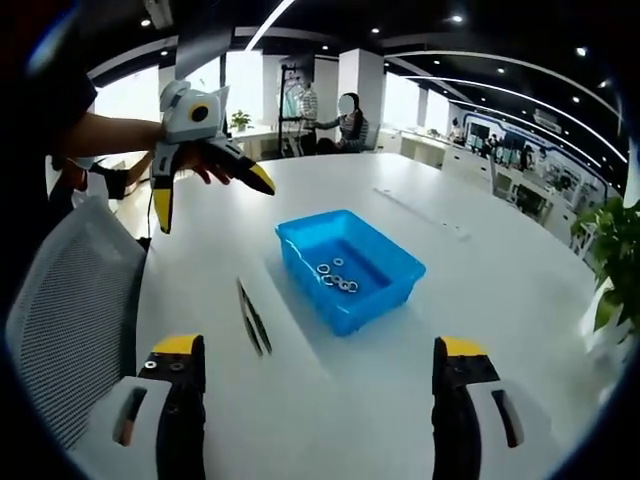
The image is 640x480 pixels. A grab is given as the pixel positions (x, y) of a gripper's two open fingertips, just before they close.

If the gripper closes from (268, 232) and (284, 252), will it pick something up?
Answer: No

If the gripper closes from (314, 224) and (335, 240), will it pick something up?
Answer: Yes

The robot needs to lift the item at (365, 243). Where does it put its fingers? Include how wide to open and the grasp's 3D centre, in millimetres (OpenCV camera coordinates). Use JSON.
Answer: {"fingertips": [[287, 289], [321, 273]], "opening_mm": 47, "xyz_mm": [-19, 42, 242]}

